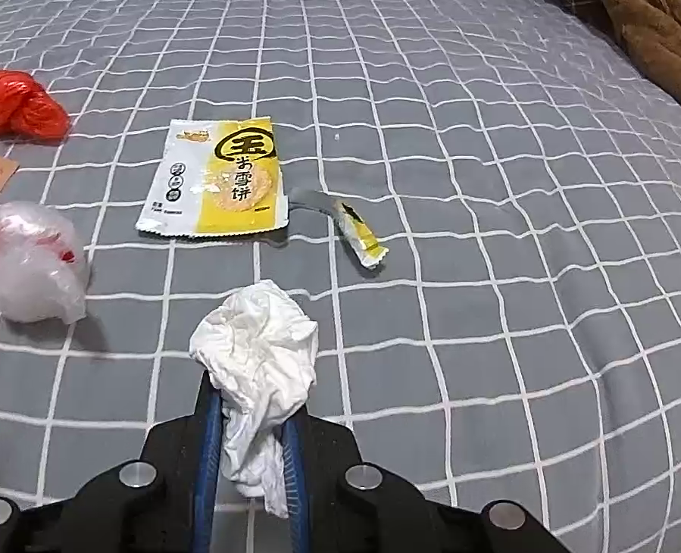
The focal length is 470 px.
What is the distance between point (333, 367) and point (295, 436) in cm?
13.7

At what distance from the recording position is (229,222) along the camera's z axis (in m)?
0.264

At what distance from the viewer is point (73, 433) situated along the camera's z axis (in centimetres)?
17.6

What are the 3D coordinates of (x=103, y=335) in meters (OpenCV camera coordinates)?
(-0.118, 0.030, 0.211)

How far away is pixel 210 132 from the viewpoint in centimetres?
31.0

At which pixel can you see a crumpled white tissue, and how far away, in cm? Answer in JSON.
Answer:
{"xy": [259, 367], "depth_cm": 9.9}

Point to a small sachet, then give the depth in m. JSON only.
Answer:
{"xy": [354, 230], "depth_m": 0.258}

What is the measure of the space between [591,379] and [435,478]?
112 millimetres

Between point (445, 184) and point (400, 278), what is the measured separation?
0.095 m

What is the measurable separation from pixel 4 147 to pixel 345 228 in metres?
0.280

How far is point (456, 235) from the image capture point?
0.293 m

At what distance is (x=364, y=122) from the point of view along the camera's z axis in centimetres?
35.2

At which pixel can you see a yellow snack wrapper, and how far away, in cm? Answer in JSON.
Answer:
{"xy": [225, 177], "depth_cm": 28.0}

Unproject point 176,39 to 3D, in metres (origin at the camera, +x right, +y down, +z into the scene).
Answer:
(-0.167, -0.258, 0.434)

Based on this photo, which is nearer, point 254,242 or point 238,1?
point 254,242

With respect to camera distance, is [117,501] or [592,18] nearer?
[117,501]

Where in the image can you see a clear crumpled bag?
[32, 272]

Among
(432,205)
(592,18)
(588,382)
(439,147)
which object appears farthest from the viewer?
(592,18)

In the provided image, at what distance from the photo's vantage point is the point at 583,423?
0.221 metres

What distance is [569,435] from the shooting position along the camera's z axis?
21.7 cm

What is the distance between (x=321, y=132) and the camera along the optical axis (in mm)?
337
